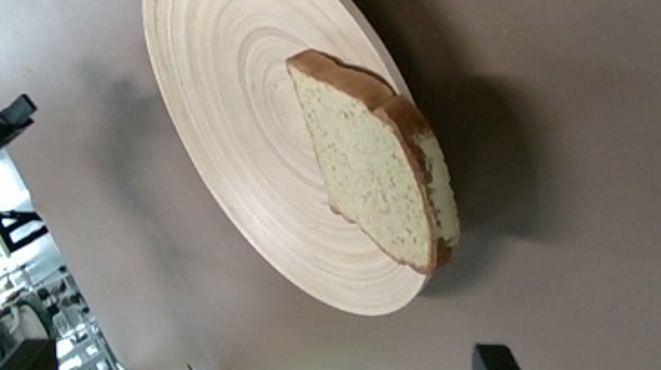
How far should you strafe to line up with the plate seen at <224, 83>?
Looks like 5.9 cm left.
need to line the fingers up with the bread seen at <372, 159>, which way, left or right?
It's right for the bread seen at <372, 159>.
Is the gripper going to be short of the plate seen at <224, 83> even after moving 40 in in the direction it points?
nope
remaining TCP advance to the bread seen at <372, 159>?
About 20.6 cm along the axis.
